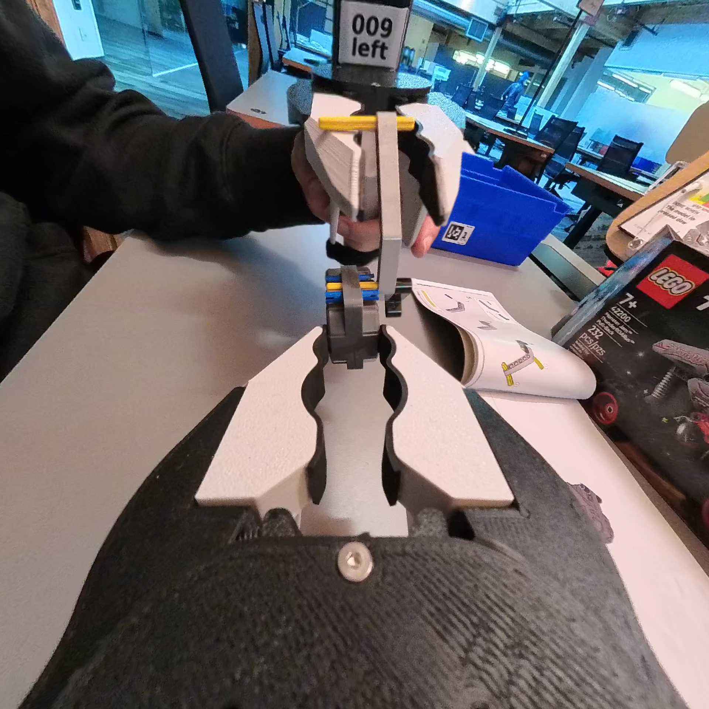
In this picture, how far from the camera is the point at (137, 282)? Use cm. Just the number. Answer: 24.3
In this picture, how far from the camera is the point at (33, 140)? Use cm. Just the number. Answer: 21.5
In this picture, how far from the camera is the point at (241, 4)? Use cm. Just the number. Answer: 421.4
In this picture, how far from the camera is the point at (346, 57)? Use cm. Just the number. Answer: 18.9
